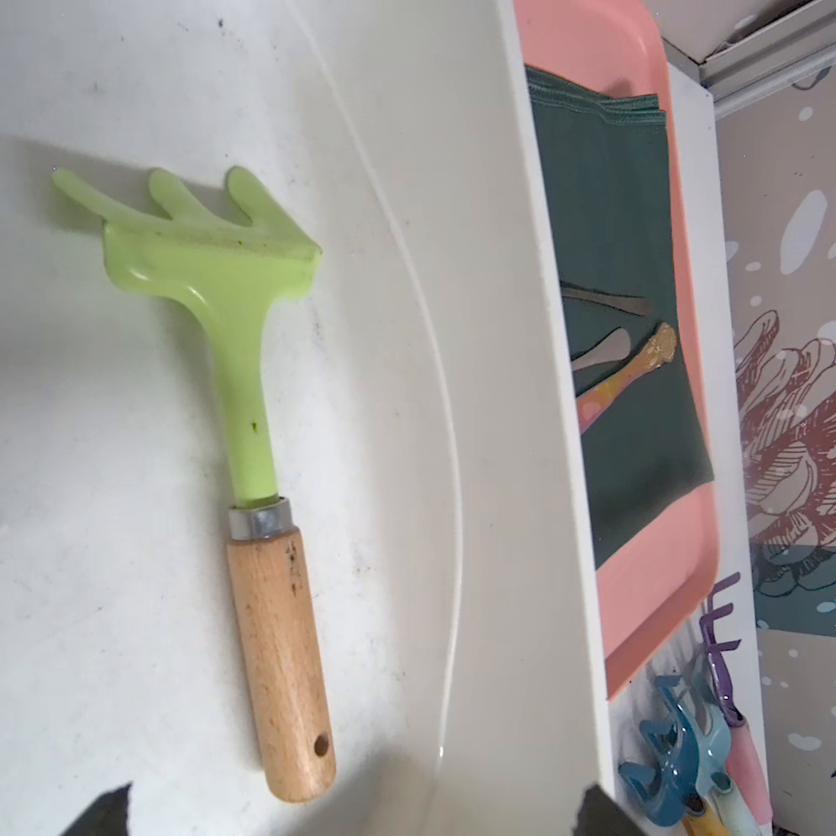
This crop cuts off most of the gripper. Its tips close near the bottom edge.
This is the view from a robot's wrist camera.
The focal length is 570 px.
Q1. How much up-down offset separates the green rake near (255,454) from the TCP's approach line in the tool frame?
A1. 2.3 centimeters up.

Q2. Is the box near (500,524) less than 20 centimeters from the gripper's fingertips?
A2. Yes.

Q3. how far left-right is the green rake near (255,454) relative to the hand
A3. 2.8 centimeters left.

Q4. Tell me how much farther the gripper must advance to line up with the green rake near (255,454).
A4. 8.9 centimeters.

